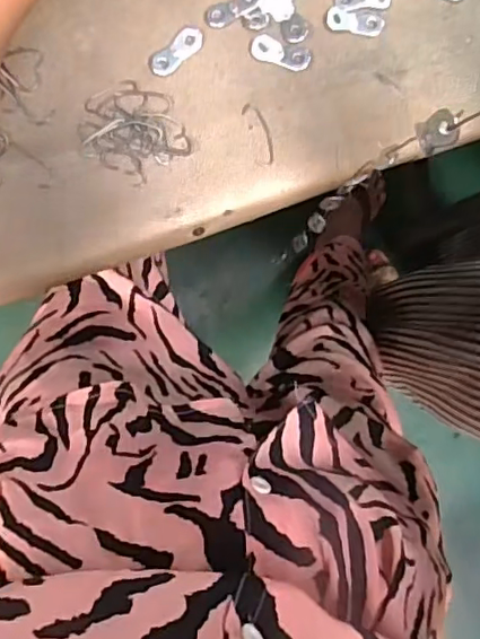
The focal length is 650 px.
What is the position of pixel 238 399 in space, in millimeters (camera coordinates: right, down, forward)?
(-1, 66, 544)

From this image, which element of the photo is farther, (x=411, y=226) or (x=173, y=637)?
(x=411, y=226)

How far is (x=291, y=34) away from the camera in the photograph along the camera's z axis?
0.40 meters

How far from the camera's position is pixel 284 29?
0.40 metres

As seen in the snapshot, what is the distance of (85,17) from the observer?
0.39 meters

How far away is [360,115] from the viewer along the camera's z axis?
0.41 meters

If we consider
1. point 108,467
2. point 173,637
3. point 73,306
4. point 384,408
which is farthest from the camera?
point 384,408

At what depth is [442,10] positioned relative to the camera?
1.366 ft

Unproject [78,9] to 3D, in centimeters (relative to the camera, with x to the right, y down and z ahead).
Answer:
(-9.9, -19.0, 38.7)

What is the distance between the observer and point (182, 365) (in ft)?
1.88

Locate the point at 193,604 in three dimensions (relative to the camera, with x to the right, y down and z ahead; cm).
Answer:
(-1.9, 11.9, 27.8)

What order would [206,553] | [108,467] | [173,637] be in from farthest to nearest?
1. [108,467]
2. [206,553]
3. [173,637]

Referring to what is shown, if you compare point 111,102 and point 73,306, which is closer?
point 111,102

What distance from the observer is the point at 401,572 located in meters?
0.37

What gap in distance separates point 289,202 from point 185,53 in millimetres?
113

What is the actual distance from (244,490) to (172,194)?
0.18 m

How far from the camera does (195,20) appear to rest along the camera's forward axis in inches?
15.66

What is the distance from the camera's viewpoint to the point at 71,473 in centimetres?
38.9

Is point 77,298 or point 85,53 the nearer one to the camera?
point 85,53

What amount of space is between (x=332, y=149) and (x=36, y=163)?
0.600 ft

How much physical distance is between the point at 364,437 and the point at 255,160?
0.25m

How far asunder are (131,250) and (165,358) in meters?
0.18

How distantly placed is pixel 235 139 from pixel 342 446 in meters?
0.23
